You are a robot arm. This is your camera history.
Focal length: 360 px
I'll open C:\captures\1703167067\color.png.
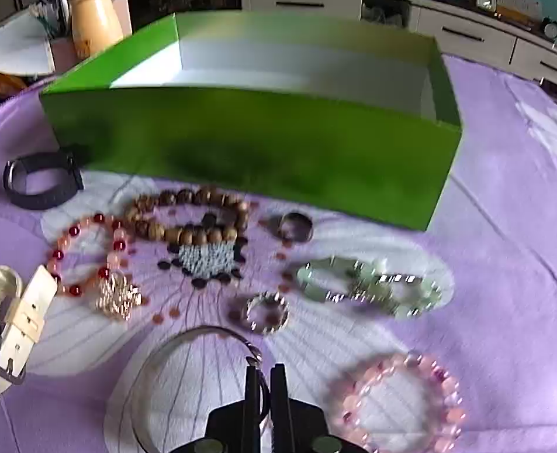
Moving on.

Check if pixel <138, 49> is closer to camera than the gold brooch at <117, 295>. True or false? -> false
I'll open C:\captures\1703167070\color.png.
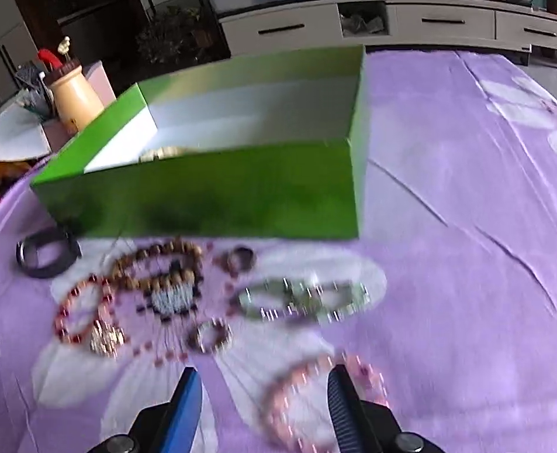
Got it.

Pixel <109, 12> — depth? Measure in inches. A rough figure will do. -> 114
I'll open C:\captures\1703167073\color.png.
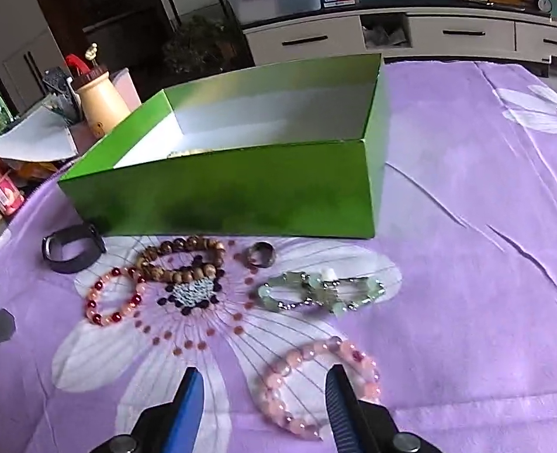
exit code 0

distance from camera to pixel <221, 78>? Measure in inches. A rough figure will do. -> 16
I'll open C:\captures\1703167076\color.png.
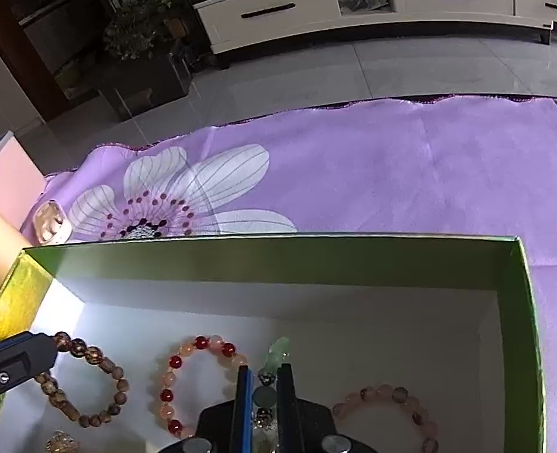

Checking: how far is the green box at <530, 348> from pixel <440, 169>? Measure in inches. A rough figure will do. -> 7
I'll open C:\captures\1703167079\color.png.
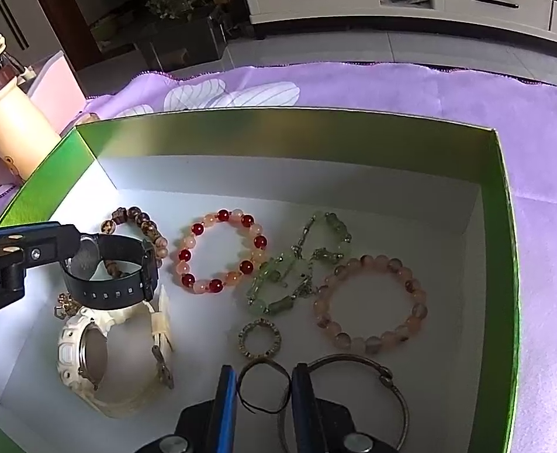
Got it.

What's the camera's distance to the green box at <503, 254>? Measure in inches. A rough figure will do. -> 4
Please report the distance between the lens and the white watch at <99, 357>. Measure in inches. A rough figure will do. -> 7
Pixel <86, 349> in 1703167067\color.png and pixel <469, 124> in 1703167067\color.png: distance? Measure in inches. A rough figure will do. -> 15
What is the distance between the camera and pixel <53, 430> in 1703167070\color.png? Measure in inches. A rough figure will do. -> 7
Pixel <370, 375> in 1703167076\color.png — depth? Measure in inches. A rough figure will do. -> 6
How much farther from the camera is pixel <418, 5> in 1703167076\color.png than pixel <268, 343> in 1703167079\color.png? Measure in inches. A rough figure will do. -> 44
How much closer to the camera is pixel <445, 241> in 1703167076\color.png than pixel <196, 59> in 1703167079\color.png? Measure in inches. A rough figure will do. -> 56
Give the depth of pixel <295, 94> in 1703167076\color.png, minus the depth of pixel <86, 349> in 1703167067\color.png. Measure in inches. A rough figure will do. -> 45
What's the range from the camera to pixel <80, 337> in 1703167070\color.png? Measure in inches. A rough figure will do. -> 9
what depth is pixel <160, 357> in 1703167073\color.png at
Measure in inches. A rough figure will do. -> 8
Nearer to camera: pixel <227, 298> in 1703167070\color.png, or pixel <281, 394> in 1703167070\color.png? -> pixel <281, 394> in 1703167070\color.png
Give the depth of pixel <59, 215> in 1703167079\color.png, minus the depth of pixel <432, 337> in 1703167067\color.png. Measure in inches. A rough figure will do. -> 3
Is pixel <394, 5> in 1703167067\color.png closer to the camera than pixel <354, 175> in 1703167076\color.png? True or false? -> false
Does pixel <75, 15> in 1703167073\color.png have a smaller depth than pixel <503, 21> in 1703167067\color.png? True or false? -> false
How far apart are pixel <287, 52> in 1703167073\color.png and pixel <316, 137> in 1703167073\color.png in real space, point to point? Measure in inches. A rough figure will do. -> 65
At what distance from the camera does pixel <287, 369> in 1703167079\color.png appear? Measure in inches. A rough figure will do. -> 6
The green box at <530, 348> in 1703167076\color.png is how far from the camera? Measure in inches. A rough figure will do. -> 4
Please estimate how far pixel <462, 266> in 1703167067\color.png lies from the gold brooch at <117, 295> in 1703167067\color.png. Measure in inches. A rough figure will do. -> 8
